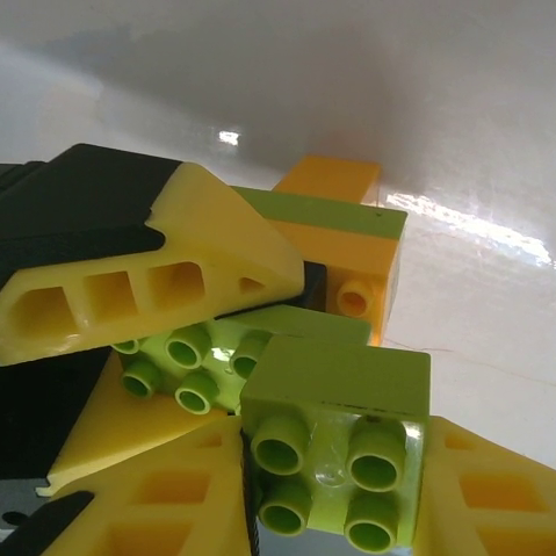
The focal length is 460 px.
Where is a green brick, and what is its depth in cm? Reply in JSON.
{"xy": [336, 412], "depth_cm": 7.4}
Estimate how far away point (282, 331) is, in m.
0.10
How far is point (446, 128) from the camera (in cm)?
16.4
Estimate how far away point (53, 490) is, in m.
0.10
